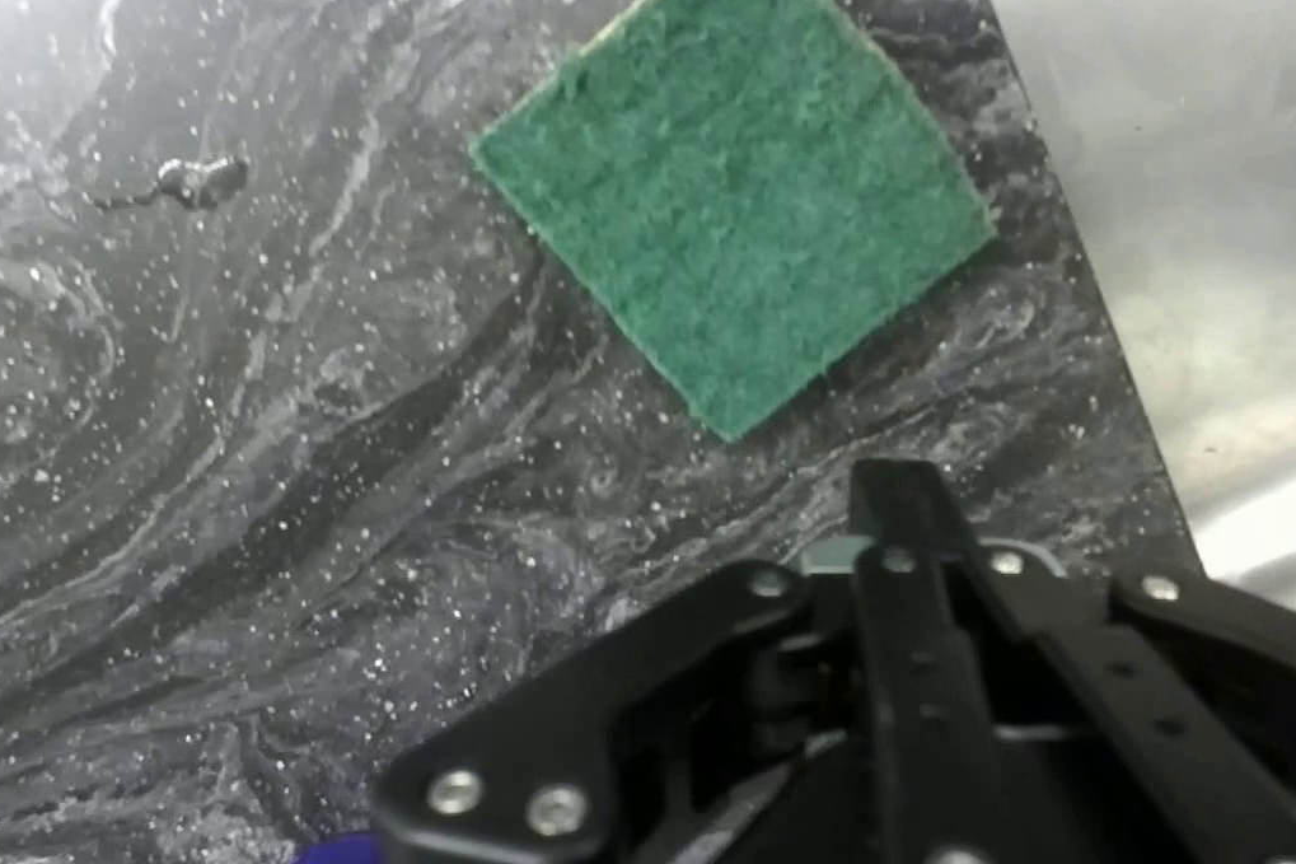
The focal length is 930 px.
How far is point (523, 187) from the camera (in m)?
0.180
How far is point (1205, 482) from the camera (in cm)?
36.7
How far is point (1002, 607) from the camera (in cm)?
11.7
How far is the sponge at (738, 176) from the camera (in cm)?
18.4
